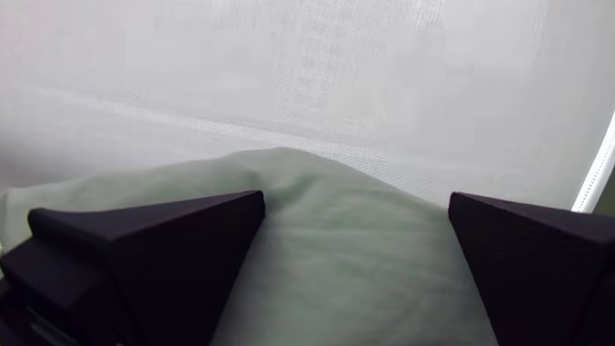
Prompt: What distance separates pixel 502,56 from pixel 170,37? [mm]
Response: 319 mm

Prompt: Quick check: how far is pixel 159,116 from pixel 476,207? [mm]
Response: 270 mm

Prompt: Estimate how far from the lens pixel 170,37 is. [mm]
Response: 233 mm

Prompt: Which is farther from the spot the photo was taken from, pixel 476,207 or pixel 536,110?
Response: pixel 536,110

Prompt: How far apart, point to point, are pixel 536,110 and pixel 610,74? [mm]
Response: 185 mm

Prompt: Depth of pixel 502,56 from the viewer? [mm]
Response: 253 mm

